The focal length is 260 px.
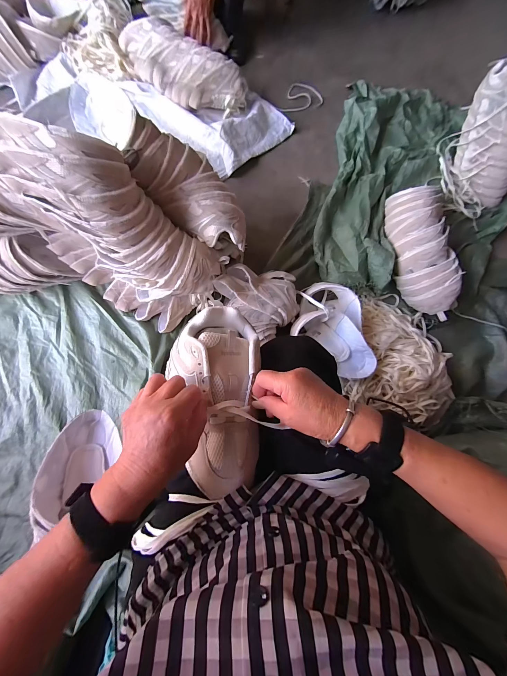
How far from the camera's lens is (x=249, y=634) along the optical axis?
0.17 meters

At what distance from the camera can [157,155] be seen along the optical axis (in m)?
0.55

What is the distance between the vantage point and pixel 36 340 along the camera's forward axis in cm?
76.2

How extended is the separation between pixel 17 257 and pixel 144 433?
693 millimetres

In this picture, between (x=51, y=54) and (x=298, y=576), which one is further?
(x=51, y=54)

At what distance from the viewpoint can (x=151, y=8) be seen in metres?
1.01

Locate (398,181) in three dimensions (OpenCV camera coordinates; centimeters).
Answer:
(53.3, -57.2, 95.5)

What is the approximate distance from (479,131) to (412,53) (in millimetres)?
712

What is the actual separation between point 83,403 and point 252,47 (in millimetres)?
1553

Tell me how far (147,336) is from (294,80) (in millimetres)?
1269

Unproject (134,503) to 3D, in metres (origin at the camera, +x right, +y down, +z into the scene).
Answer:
(-0.113, 0.157, 0.246)

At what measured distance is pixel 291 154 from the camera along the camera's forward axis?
1.00m

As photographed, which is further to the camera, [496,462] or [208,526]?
[496,462]

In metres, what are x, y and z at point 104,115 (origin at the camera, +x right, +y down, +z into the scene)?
(-0.351, -0.524, 0.613)

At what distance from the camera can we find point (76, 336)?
0.77m

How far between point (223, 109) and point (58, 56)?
0.66m

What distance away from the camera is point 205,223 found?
591 mm

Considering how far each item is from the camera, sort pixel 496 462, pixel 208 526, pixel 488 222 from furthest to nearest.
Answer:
pixel 488 222 > pixel 496 462 > pixel 208 526

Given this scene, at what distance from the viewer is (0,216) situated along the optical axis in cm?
54.8

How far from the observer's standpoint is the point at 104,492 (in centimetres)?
25.0

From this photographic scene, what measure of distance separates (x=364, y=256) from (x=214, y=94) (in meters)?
0.83

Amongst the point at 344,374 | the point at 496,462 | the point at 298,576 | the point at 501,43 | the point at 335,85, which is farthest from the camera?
the point at 501,43
